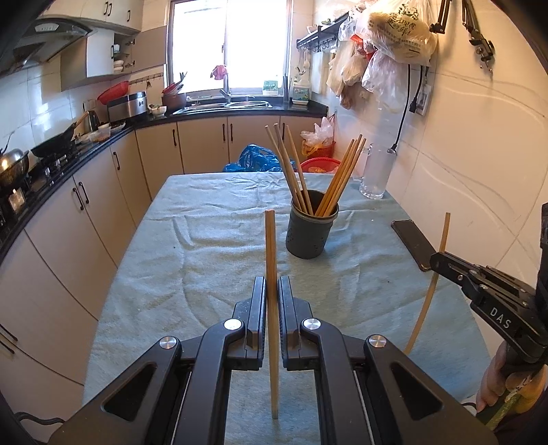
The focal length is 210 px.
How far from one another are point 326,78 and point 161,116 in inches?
49.56

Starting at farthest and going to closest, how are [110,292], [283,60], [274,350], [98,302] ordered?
[283,60] → [98,302] → [110,292] → [274,350]

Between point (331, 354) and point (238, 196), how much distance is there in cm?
49.8

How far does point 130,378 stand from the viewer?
0.140 feet

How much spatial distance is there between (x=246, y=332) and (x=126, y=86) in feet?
7.097

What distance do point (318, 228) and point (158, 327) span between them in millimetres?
294

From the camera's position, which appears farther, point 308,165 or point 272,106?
point 272,106

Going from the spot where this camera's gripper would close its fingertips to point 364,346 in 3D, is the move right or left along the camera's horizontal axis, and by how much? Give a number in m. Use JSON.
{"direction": "right", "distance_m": 0.035}

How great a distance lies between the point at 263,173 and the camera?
2.087 feet

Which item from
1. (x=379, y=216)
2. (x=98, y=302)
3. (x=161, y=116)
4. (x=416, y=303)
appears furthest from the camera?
(x=161, y=116)

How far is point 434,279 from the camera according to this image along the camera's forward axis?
0.518ft

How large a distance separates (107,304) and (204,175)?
47.3 centimetres

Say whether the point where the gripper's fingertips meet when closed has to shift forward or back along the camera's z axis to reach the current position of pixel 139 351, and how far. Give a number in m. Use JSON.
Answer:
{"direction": "forward", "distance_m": 0.086}

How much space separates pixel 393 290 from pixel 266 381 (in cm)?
26.9

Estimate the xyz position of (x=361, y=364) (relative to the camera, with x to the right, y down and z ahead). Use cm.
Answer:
(3.3, 5.0, 6.1)

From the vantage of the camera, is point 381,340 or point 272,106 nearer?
point 381,340

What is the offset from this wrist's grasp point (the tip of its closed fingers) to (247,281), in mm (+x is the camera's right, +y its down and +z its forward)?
(-41, 53, 206)

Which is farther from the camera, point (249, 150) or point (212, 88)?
point (212, 88)

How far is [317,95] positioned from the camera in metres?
1.436

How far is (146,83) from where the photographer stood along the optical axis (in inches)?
53.20

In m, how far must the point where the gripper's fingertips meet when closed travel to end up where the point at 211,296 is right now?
0.214

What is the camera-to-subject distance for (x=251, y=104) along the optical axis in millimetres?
1461

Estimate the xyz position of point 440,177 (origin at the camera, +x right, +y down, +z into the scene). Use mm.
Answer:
(525, -158, 487)

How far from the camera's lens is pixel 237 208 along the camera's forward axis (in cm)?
49.0

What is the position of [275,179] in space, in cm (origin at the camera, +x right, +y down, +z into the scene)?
(0.8, -14.5, 61.5)

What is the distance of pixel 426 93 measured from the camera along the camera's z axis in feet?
1.460

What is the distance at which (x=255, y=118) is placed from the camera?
4.327ft
